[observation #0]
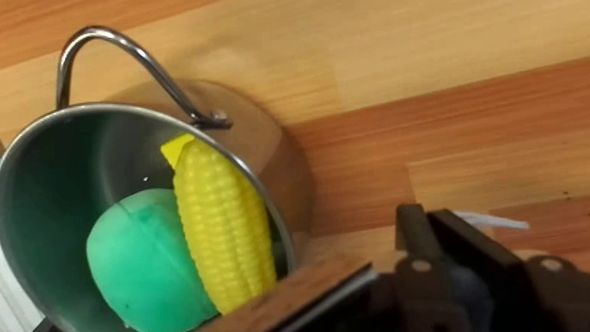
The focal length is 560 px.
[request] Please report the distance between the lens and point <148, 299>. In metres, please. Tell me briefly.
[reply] Somewhere near 0.252 m.
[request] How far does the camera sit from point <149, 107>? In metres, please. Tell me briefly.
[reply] About 0.210 m from the camera.
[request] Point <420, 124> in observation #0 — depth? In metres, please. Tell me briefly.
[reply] Estimated at 0.244 m.
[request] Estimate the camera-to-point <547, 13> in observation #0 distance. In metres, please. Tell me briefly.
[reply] The camera is 0.212 m from point <547, 13> in observation #0.
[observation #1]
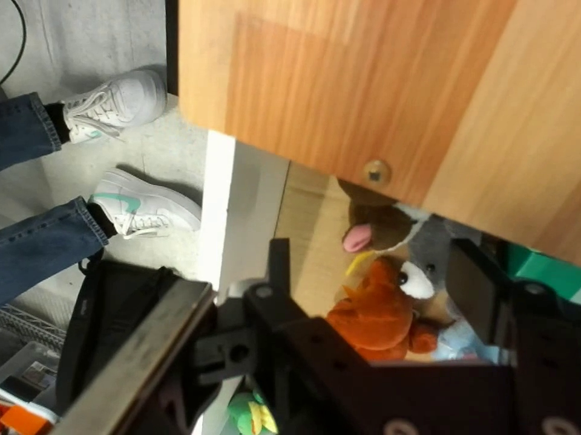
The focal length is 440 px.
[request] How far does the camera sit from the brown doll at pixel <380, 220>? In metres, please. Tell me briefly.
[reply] I'd estimate 0.217 m.
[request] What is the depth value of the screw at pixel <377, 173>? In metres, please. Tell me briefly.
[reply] The camera is 0.123 m from the screw at pixel <377, 173>.
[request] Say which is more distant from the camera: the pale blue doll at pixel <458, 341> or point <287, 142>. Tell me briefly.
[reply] The pale blue doll at pixel <458, 341>, I'd say.
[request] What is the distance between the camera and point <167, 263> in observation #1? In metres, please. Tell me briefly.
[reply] About 1.177 m from the camera.
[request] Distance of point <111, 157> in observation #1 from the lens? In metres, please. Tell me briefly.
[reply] I'd estimate 1.034 m.
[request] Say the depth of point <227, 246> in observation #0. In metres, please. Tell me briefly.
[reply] Roughly 0.225 m from the viewpoint.
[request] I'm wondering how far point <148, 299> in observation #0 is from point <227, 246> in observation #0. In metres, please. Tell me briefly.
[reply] Estimated: 0.054 m.
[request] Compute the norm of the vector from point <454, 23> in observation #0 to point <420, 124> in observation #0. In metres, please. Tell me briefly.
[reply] approx 0.045 m
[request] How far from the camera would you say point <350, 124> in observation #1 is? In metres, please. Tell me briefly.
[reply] About 0.118 m.
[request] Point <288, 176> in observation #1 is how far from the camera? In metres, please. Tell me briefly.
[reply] Around 0.250 m.
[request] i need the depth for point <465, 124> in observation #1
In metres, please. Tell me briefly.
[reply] That's 0.106 m.
